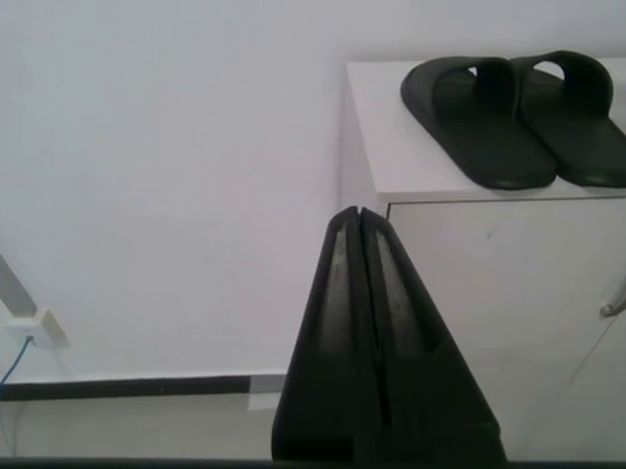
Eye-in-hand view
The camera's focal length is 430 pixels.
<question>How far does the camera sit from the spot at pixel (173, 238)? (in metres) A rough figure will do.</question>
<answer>0.73 metres</answer>
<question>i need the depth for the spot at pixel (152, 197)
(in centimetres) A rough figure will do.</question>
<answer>68 centimetres</answer>
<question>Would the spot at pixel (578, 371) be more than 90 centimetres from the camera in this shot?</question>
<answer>no</answer>
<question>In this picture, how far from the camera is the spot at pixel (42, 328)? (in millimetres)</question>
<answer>821 millimetres</answer>
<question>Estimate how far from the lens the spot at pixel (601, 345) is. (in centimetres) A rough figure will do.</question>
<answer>49 centimetres</answer>
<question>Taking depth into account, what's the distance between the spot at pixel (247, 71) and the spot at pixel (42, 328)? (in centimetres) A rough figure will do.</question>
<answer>64 centimetres</answer>
